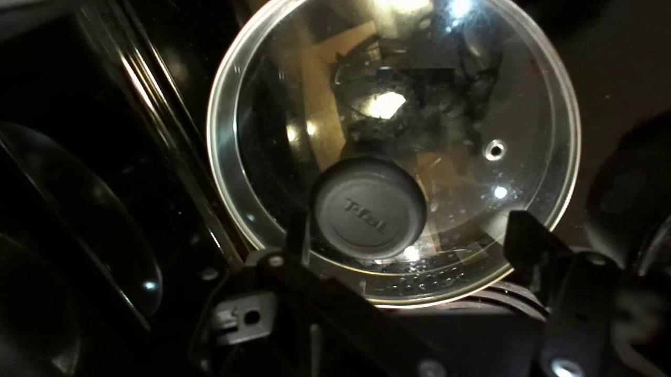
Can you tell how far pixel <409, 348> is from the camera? 0.073 m
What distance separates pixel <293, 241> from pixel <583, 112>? 0.184 m
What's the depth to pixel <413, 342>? 0.075 m
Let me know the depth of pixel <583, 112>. 0.215 m
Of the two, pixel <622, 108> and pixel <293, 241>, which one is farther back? Pixel <622, 108>
